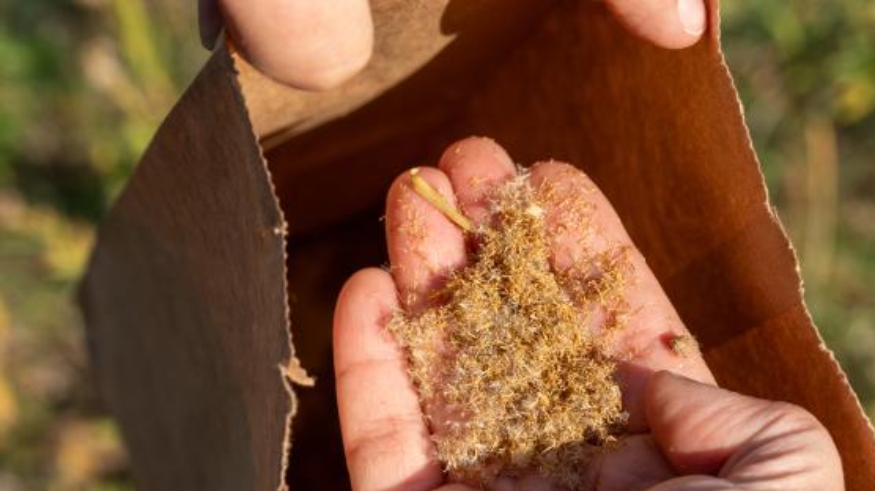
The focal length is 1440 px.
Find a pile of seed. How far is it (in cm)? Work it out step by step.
Position in the image: (520, 348)
Edge pixels: (510, 471), (526, 175)
Size in the image = √((526 − 510)² + (471 − 175)²) = 296 px
Actual size ≈ 6.8 cm
Depth = focal length × actual size / size in the image = 1440 × 6.8 / 296 = 33.1 cm
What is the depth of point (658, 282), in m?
0.346
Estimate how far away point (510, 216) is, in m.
0.338
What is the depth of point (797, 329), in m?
0.302
